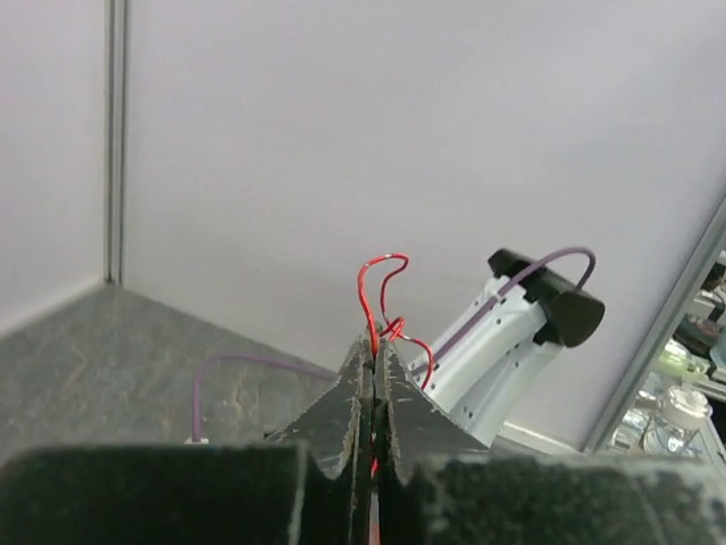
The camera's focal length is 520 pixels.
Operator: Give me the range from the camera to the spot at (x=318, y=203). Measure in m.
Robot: 0.913
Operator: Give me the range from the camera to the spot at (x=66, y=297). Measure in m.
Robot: 0.999
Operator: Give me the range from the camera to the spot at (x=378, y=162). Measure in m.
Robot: 0.852
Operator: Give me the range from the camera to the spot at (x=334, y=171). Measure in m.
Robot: 0.883
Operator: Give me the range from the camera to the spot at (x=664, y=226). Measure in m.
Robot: 0.745
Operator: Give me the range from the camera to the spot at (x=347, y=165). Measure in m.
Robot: 0.871
